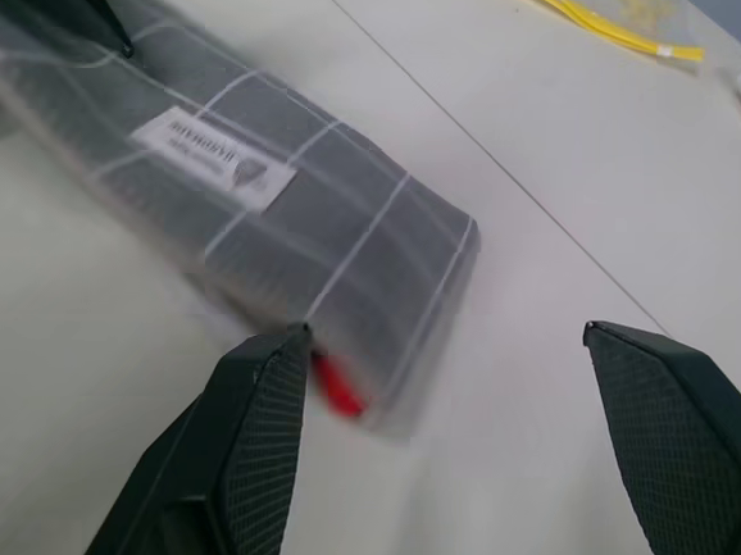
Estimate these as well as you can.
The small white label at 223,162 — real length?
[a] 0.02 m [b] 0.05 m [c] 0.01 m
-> b
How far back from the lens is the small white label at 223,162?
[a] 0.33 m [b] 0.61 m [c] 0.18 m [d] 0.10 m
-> c
